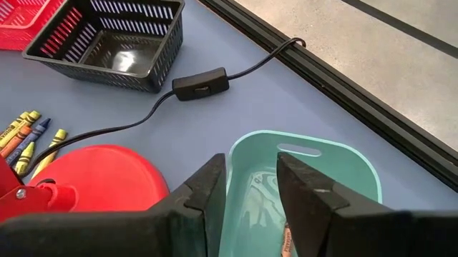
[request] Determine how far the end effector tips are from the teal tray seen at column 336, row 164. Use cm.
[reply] 10.5 cm
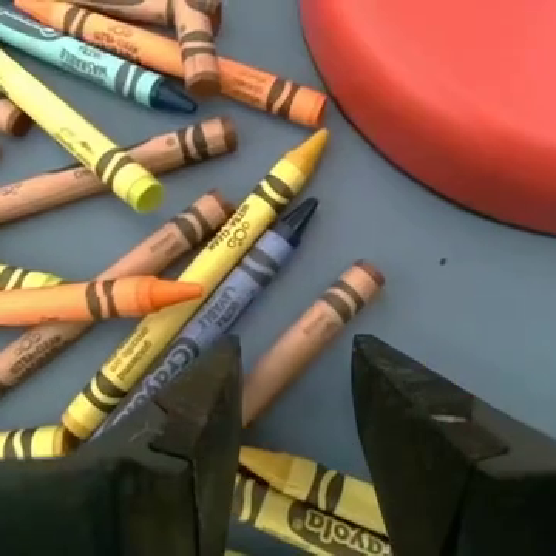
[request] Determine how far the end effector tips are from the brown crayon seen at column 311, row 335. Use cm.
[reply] 0.6 cm
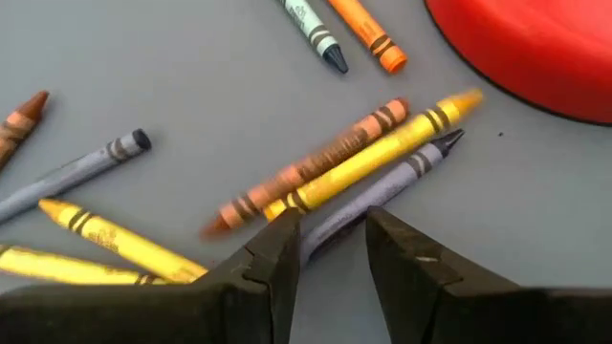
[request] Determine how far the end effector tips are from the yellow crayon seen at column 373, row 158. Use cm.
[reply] 2.7 cm
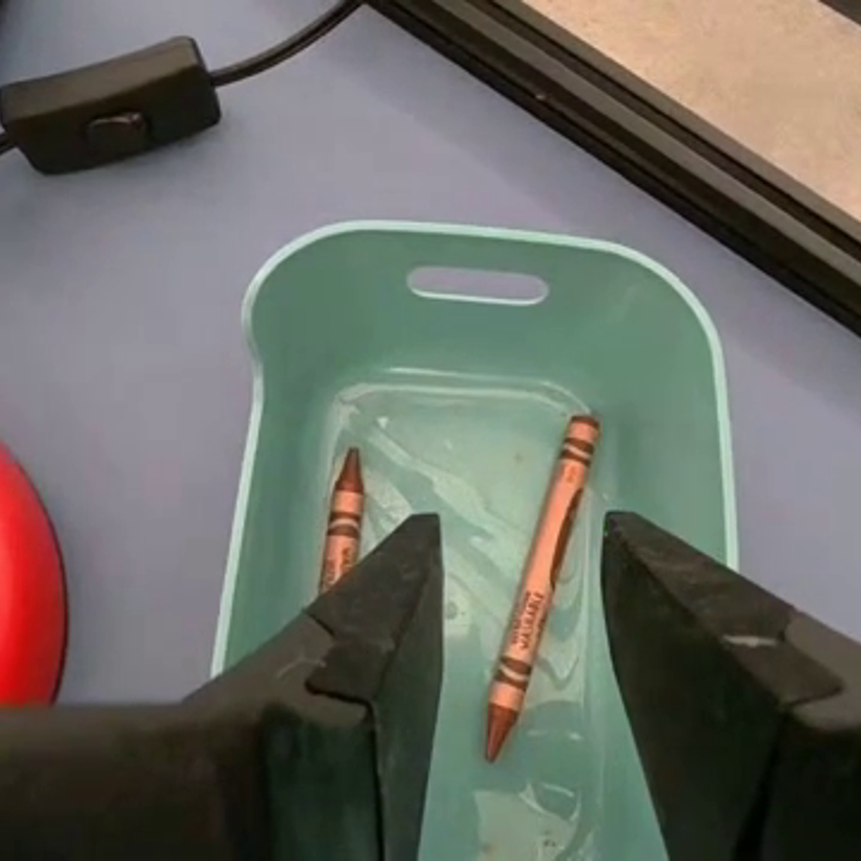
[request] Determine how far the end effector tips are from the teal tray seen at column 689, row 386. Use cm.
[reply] 8.4 cm
